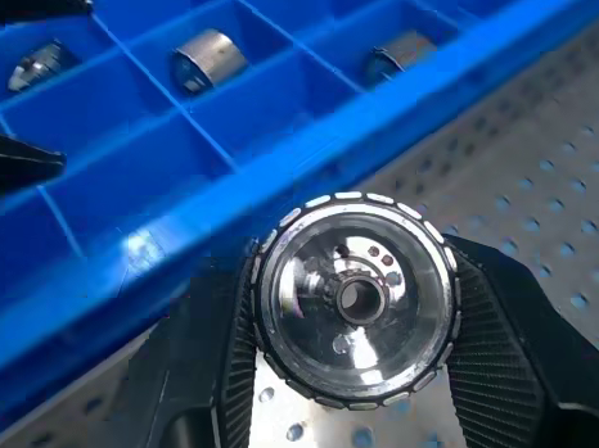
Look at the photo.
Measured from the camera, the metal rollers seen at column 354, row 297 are 8.5 centimeters away.
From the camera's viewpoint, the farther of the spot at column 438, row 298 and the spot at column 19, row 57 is the spot at column 19, row 57.
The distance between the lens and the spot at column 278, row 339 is 8.6 centimeters.
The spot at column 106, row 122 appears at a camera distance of 24.5 centimeters.
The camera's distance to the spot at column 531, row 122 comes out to 24.5 centimeters.
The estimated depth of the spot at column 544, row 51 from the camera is 22.3 centimeters.
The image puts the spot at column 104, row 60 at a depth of 22.3 centimeters.
